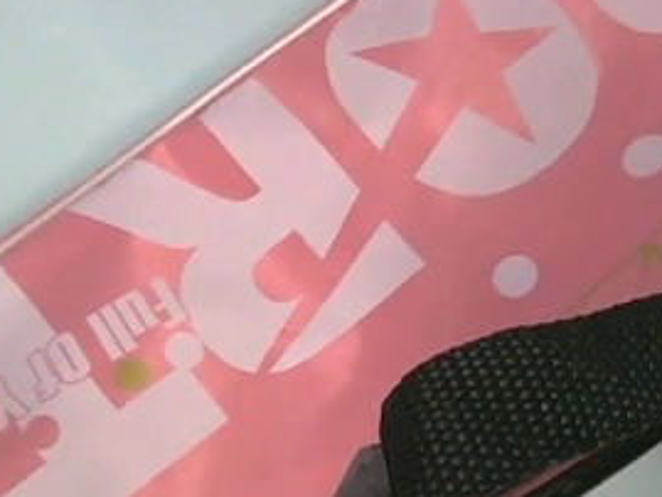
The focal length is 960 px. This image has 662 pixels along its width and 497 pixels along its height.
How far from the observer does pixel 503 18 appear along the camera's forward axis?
1.261 feet

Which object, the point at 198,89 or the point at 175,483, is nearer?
the point at 175,483

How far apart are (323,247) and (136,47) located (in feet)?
0.333

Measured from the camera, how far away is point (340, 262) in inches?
13.98

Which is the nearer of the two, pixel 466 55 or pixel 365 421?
pixel 365 421

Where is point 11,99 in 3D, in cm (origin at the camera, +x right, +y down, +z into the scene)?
(-11.4, -5.2, 36.3)

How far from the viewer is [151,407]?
0.338 m

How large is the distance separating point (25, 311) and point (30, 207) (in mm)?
37

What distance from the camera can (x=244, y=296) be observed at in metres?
0.349

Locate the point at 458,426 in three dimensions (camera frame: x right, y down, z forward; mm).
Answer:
(17, 24, 128)

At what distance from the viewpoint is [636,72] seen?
37.5 cm

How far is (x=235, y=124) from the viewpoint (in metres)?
0.366

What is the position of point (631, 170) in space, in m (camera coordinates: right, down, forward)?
(0.115, -0.029, 0.363)

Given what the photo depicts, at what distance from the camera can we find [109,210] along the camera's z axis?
353mm

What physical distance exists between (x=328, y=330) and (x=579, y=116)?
0.129 metres

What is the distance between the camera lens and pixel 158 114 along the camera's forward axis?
1.195 feet

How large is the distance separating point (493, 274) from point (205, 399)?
11.5 cm

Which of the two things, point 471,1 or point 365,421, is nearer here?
point 365,421

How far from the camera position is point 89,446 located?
1.094 ft

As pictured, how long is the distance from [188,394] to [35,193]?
0.090m

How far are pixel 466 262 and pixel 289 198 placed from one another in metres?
0.070
